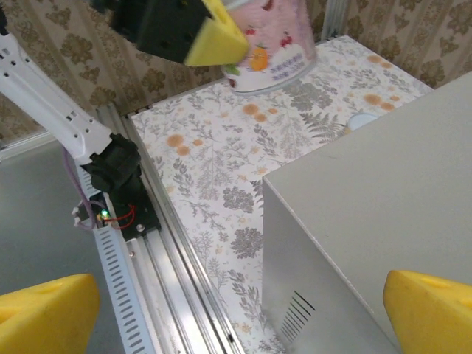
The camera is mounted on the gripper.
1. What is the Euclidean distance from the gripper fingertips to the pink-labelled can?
0.159 m
